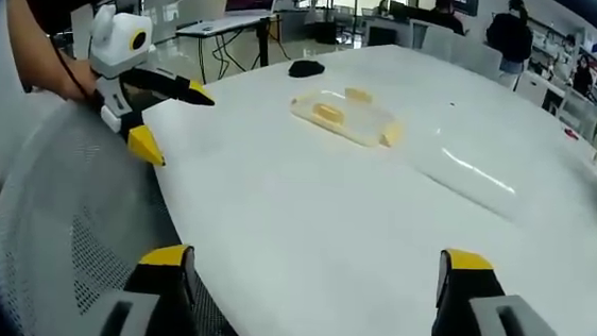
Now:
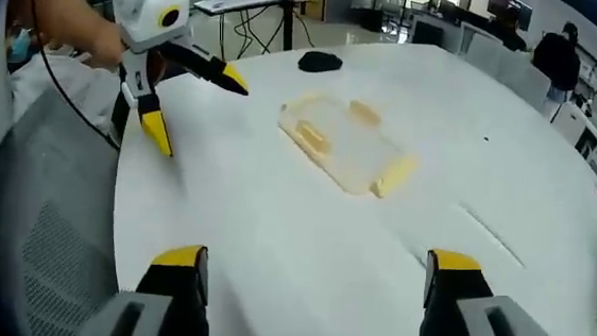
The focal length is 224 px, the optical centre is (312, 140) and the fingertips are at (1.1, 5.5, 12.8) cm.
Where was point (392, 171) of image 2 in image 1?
[392, 130]
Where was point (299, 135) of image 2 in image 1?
[315, 115]
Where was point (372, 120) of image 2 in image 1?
[365, 99]
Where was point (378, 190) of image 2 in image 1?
[387, 142]
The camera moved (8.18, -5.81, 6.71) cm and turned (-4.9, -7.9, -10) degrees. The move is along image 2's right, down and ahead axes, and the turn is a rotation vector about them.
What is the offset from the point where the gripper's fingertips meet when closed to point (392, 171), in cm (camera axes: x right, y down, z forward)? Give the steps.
Match in image 1: (392, 130)
Lens distortion: small
Corrected for the turn = (392, 130) rotated by (4.9, 7.9, 10) degrees = (432, 127)
Shift in y = 127 - 171 = -44 px
Pixels from centre = 127 - 140 = -13 px
Depth = (focal length * move down - pixels from centre * move ahead) / shift = (224 * (-5.81) - (-13) * 6.71) / (-44) = (-1301.44 - (-87.23)) / (-44) = -1214.21 / (-44) = 27.6 cm
Right of the camera: about 10.4 cm
Down from the camera: about 4.0 cm
From the fingertips = (right, down, depth) - fingertips = (10.4, 4.0, 27.6) - (1.1, 5.5, 12.8) = (9.3, -1.5, 14.8) cm
Between the fingers? no
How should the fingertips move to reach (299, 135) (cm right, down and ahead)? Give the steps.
Match in image 1: (315, 115)
Lens distortion: small
Corrected for the turn = (315, 115) rotated by (4.9, 7.9, 10) degrees = (352, 99)
Shift in x = 352 - 299 = 53 px
Pixels from centre = 352 - 312 = 40 px
Depth = (focal length * move right - pixels from centre * move ahead) / shift = (224 * 8.18 - 40 * 6.71) / 53 = (1832.32 - 268.4) / 53 = 1563.92 / 53 = 29.5 cm
Right of the camera = (x - centre x) * depth / focal length = (299 - 312) * 29.5 / 224 = -1.7 cm
Down from the camera = (y - centre y) * depth / focal length = (135 - 140) * 29.5 / 224 = -0.7 cm
From the fingertips = (right, down, depth) - fingertips = (-1.7, -0.7, 29.5) - (1.1, 5.5, 12.8) = (-2.8, -6.2, 16.7) cm
Between the fingers? no
